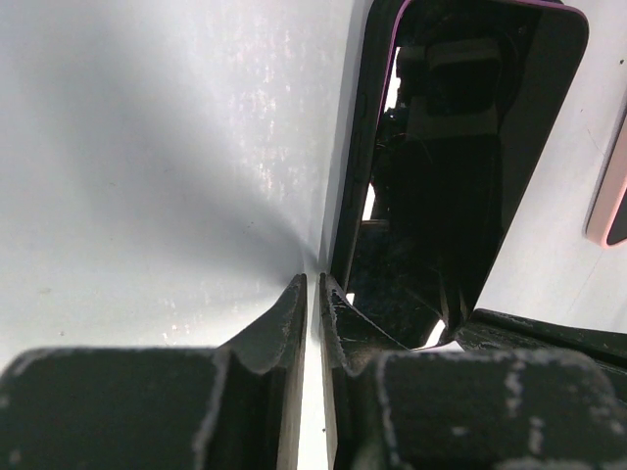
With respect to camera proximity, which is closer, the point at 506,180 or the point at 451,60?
the point at 451,60

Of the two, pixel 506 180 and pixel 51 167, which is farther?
pixel 506 180

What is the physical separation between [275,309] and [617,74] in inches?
6.93

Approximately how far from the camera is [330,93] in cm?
11.2

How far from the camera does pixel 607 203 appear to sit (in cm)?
20.5

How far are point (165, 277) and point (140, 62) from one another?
0.06 metres

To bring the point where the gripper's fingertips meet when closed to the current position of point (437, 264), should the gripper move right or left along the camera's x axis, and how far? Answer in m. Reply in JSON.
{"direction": "right", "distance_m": 0.053}

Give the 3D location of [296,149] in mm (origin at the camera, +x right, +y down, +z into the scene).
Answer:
(-5, -26, 116)

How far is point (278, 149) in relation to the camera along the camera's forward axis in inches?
4.48

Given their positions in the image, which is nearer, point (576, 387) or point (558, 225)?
point (576, 387)

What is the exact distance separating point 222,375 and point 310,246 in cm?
10.3

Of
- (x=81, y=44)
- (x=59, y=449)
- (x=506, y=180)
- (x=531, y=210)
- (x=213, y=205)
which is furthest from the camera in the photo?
(x=531, y=210)

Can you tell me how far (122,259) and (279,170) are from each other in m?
0.05

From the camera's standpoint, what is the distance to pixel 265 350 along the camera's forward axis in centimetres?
7.7

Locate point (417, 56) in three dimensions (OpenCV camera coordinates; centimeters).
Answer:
(3.1, -5.2, 11.1)

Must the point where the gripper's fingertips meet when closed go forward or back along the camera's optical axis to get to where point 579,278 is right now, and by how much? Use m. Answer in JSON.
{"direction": "forward", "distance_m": 0.092}

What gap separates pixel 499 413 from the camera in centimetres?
2.9

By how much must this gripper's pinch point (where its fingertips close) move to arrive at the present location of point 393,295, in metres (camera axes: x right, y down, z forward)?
(0.034, 0.008, 0.003)

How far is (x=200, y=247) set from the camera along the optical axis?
11.9 cm

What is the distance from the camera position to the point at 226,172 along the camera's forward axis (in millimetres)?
111

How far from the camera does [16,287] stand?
4.03 inches

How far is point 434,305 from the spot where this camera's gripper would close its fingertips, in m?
0.06

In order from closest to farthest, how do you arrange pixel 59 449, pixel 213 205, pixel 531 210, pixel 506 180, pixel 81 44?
pixel 59 449, pixel 81 44, pixel 213 205, pixel 506 180, pixel 531 210

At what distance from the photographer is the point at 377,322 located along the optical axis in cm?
15.7

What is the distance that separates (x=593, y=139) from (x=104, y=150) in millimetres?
202

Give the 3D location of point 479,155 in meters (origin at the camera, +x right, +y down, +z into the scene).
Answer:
(0.060, -0.028, 0.135)

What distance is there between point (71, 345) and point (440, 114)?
0.452 feet
